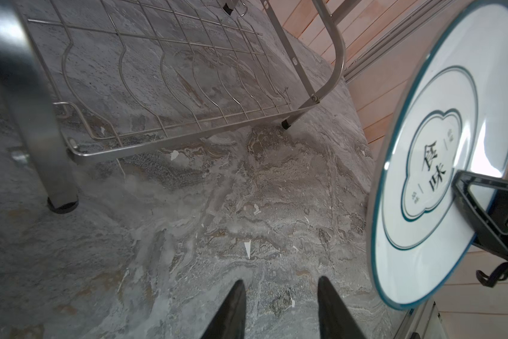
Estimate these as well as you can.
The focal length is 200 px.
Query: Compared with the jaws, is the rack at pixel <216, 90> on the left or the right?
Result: Left.
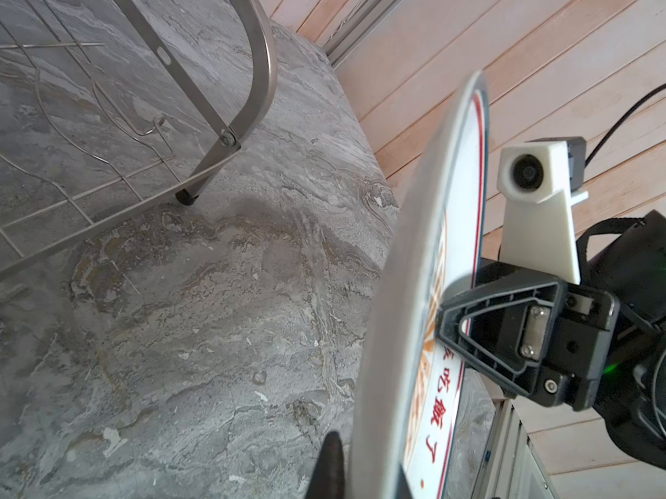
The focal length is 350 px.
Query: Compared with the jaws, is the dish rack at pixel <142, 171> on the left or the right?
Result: Left.
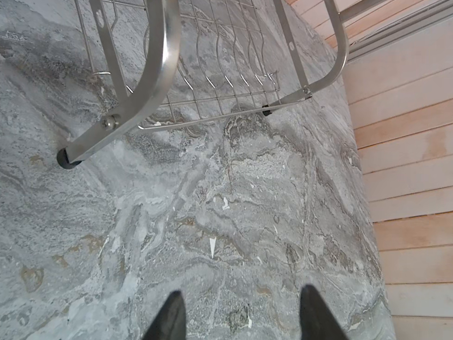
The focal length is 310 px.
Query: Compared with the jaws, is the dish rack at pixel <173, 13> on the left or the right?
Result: Left.
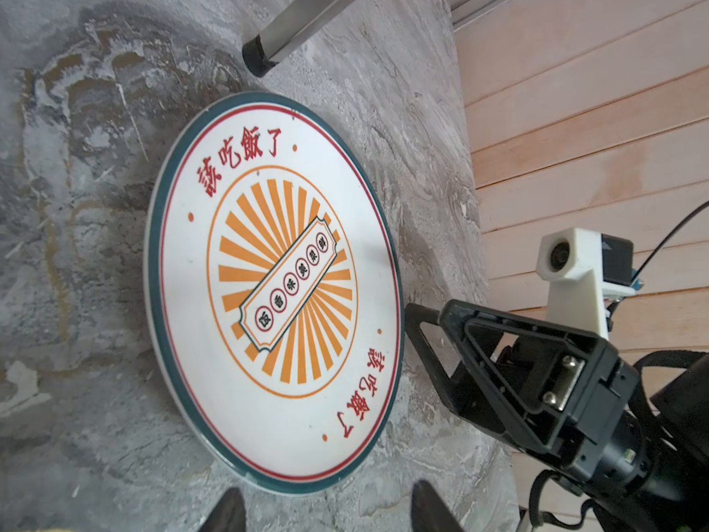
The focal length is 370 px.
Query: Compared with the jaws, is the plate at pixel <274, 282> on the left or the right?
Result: Left.
